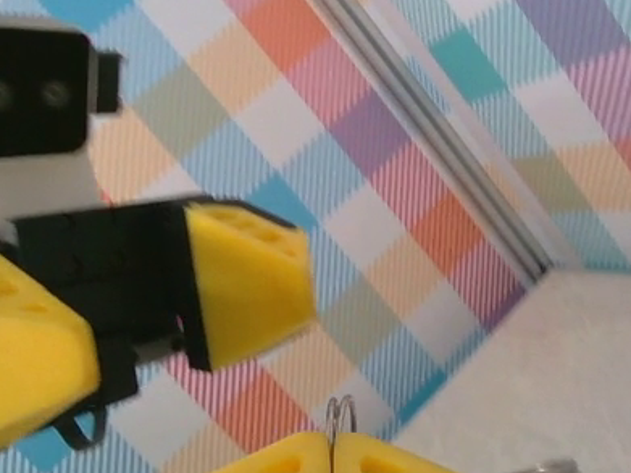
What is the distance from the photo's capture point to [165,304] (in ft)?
0.772

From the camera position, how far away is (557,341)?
2.343 feet

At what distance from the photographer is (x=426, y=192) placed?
34.06 inches

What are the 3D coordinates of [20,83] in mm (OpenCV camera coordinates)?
(-91, -47, 194)

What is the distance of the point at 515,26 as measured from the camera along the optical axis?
2.032ft

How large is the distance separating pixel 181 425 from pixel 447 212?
1.459 ft

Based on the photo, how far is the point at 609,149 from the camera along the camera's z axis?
2.100ft

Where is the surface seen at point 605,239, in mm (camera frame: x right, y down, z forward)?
(347, 4, 752)

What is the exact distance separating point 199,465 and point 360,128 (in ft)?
1.541

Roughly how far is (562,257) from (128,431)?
601 millimetres

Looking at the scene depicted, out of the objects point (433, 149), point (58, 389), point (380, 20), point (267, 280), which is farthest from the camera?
point (433, 149)

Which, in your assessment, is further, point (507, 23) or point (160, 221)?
point (507, 23)

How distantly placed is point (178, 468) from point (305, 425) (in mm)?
164

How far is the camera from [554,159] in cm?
72.3

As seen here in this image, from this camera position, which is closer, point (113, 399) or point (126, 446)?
point (113, 399)

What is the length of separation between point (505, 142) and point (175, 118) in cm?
40.4

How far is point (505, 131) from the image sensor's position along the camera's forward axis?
75.8 centimetres

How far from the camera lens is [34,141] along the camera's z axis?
0.205 m

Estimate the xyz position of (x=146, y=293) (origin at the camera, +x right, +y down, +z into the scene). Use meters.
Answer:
(-0.061, 0.020, 0.229)

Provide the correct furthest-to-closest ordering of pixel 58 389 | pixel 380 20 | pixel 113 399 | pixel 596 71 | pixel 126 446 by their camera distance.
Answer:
pixel 380 20 → pixel 126 446 → pixel 596 71 → pixel 113 399 → pixel 58 389

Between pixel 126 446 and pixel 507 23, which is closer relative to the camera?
pixel 507 23

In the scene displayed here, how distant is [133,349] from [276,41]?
638mm

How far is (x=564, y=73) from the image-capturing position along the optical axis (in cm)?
61.5
